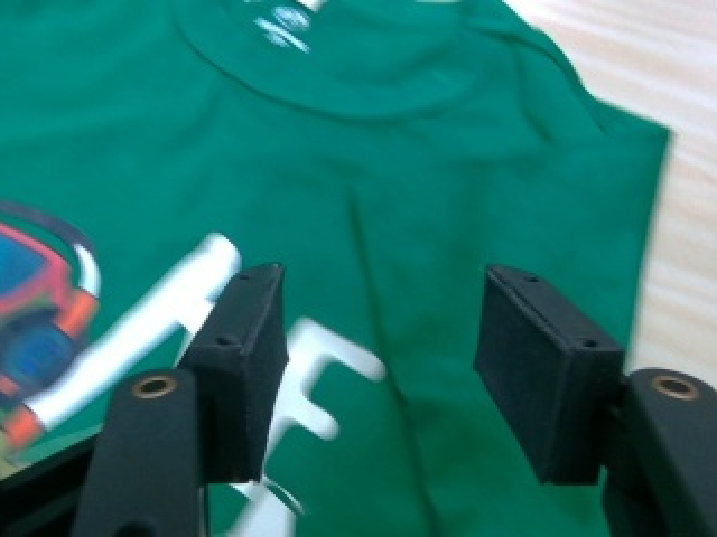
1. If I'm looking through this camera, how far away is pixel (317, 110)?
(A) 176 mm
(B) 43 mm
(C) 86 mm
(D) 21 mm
(A)
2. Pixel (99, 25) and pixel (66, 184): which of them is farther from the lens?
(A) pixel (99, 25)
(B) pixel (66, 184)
(A)
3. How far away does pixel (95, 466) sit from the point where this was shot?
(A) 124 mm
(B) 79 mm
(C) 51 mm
(C)
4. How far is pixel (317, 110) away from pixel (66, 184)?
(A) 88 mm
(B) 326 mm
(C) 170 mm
(A)
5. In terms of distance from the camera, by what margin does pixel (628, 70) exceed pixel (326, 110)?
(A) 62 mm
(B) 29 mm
(B)
